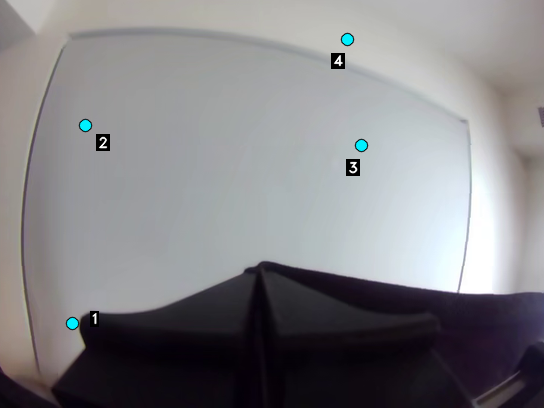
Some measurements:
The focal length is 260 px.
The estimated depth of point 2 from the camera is 62.8 cm.
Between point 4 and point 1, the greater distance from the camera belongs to point 4.
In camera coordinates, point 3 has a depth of 83.2 cm.
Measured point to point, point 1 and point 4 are 141.9 cm apart.
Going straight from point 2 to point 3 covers 90.0 cm.
